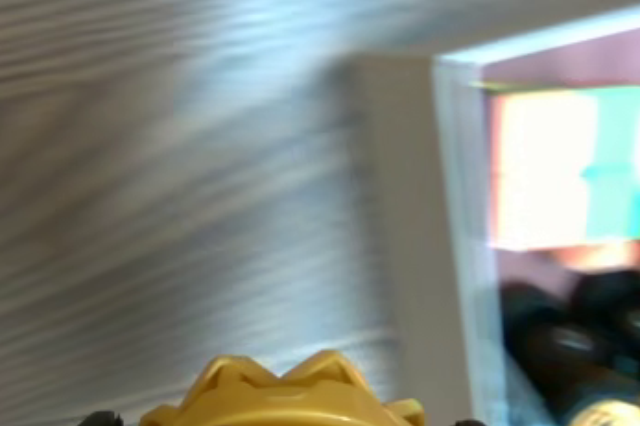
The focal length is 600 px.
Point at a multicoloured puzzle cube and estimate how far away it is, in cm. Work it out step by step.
Position in the image: (583, 139)
Edge pixels: (583, 89), (585, 244)
Apparent size = √((585 − 583)² + (244 − 89)²) = 155 px
Actual size ≈ 5.0 cm
Distance = focal length × actual size ÷ apparent size = 600 × 5.0 ÷ 155 = 19.4 cm
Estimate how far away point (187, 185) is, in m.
0.222
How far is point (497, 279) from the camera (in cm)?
25.4
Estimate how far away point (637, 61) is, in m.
0.236
